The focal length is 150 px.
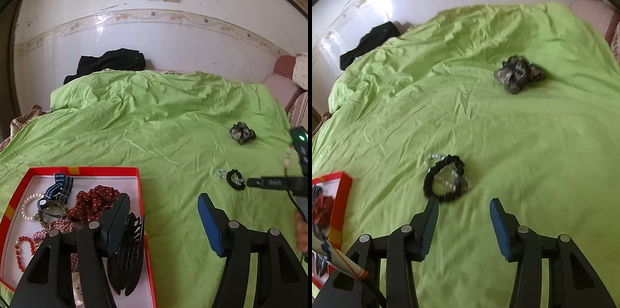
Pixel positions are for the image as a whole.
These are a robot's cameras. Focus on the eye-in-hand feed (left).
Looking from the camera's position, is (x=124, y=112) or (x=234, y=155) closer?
(x=234, y=155)

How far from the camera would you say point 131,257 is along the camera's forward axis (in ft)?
0.47

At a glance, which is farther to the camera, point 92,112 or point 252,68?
point 252,68

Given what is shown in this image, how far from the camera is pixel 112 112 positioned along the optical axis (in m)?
0.49

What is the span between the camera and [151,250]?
17.9cm

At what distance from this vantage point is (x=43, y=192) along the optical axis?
0.23 meters

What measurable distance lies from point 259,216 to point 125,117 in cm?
50.4

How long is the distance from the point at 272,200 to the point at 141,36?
2.996 feet

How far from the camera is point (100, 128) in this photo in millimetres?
465

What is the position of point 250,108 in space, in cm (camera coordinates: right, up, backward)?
(42.2, 20.9, -52.3)

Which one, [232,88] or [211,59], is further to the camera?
[211,59]

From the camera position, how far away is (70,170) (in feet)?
0.89

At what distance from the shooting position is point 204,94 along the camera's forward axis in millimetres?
505

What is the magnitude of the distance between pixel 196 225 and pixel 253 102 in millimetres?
593

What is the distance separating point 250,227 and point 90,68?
79.4 cm

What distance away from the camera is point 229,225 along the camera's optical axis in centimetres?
6.8

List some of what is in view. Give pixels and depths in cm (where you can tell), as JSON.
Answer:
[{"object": "green sheet", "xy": [165, 119], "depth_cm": 51.5}, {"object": "black scrunchie", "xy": [235, 180], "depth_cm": 29.3}, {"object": "red box", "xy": [11, 208]}]

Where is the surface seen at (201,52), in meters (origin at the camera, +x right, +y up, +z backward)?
(0.261, 0.594, -0.660)
